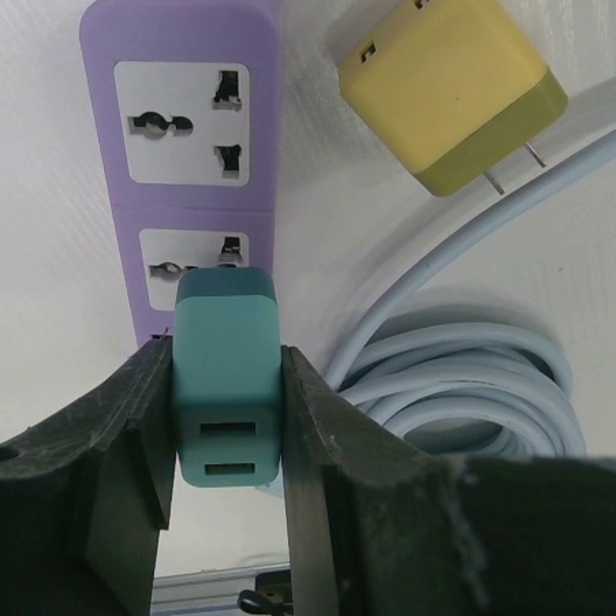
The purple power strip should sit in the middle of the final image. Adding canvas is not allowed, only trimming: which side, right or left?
right
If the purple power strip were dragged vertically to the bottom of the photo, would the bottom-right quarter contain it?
no
